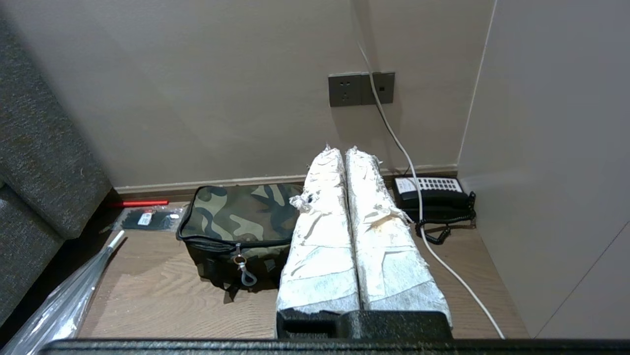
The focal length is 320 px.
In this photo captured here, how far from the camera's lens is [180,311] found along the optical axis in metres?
0.800

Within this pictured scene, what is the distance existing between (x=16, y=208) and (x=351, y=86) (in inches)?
34.29

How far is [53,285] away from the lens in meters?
0.889

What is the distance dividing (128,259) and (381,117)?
859 mm

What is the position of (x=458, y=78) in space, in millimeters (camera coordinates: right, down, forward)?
(381, -265, 842)

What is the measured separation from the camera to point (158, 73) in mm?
827

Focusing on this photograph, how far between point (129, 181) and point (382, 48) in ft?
2.975

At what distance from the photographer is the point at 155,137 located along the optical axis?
954 mm

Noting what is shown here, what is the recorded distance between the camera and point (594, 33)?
0.466 metres

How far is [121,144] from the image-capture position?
38.14 inches

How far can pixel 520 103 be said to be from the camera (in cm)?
66.2

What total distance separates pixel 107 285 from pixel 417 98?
39.77 inches

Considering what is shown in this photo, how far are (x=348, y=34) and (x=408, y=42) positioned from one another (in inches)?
5.94

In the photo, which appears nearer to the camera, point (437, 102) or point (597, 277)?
point (597, 277)

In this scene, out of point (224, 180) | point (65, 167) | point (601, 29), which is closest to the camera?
point (601, 29)

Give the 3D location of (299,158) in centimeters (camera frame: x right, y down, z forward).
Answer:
(-5.1, -6.2, 100.7)

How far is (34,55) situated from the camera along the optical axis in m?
0.790

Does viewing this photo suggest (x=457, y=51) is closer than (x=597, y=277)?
No

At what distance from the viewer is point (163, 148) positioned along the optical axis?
3.209ft

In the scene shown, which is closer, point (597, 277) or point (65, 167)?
point (597, 277)

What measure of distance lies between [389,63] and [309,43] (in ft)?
0.693

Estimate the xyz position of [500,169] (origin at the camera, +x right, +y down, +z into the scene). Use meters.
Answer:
(0.446, -0.020, 0.762)

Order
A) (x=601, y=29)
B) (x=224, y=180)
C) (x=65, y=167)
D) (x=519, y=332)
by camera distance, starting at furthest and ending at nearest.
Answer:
(x=224, y=180)
(x=65, y=167)
(x=519, y=332)
(x=601, y=29)
